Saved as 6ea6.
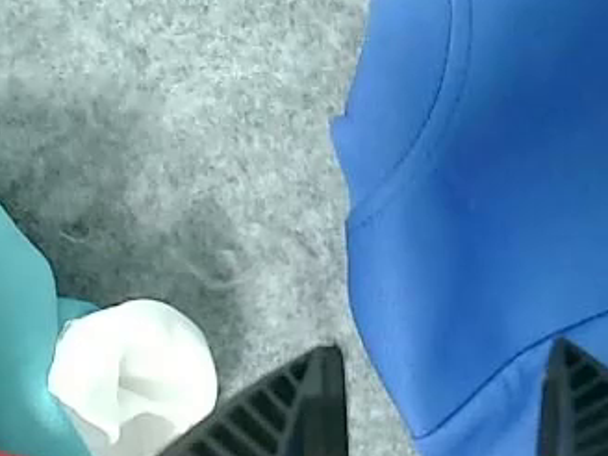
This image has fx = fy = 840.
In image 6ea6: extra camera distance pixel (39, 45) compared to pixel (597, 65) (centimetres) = 6
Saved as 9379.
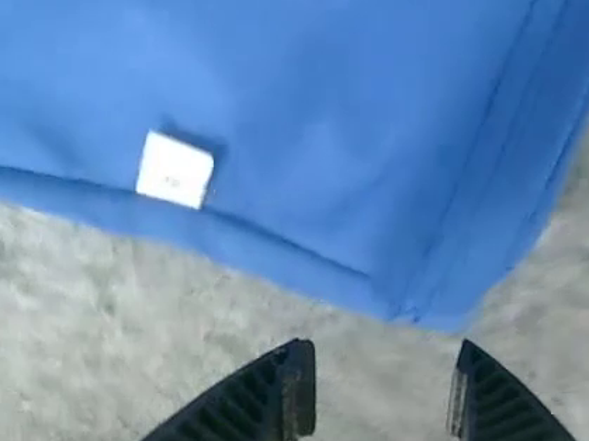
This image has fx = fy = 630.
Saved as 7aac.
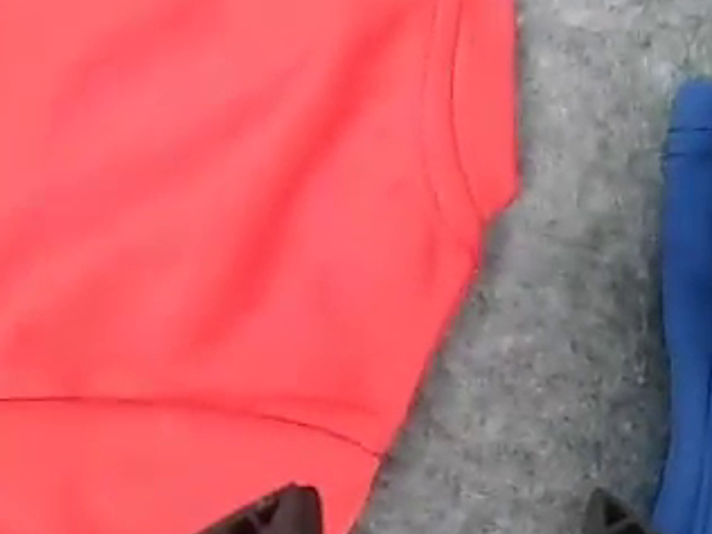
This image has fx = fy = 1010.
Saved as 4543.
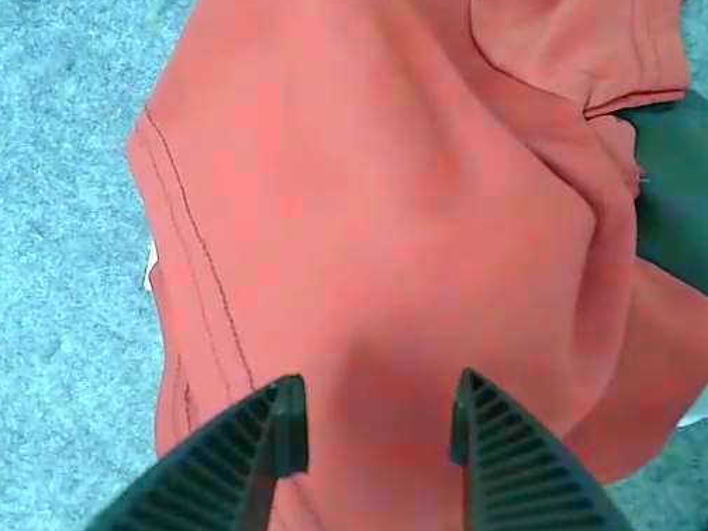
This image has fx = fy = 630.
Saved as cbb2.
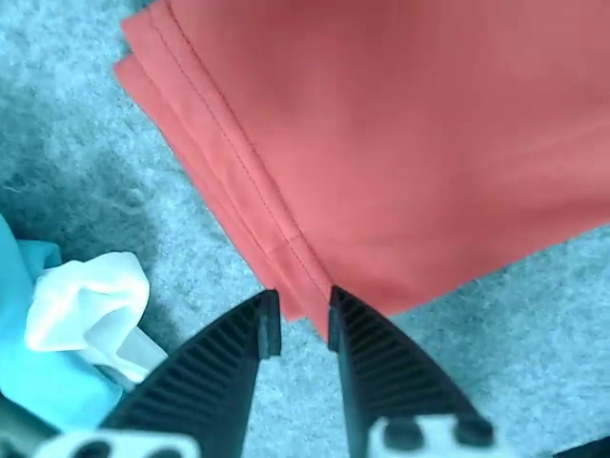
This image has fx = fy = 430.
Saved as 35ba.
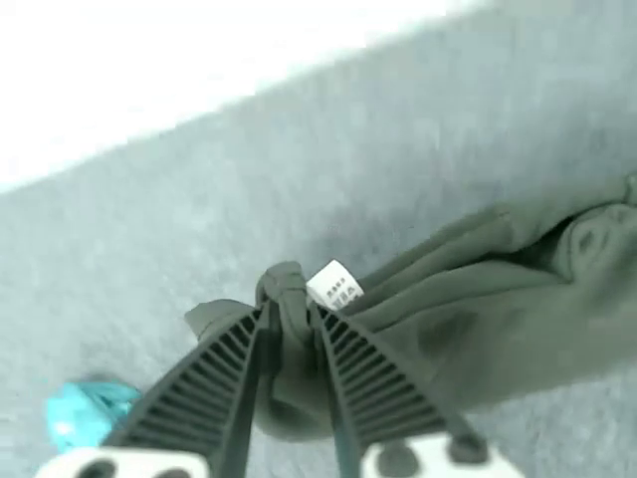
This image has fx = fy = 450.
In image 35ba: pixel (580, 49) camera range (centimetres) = 40
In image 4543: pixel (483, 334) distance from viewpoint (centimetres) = 14
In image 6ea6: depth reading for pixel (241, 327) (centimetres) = 24
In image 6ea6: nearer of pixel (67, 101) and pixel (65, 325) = pixel (65, 325)
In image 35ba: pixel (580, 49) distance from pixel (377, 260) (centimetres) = 27
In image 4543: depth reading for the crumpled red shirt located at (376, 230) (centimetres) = 15
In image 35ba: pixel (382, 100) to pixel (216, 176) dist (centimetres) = 17
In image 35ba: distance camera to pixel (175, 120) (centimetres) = 44
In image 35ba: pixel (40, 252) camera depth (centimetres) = 41
